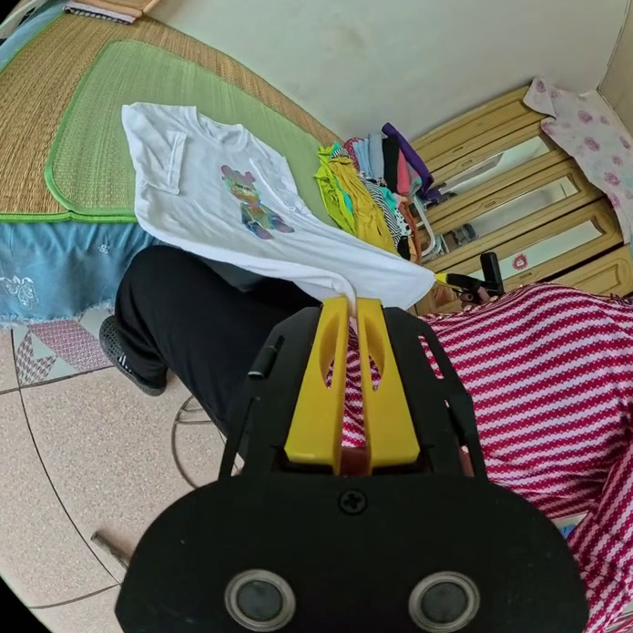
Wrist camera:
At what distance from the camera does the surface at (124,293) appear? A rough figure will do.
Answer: ~403 millimeters
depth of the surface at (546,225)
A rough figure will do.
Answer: ~1280 millimeters
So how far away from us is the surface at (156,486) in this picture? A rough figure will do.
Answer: ~700 millimeters
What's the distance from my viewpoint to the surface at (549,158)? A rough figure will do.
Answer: ~1148 millimeters
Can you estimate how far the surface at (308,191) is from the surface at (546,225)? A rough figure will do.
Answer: ~1731 millimeters
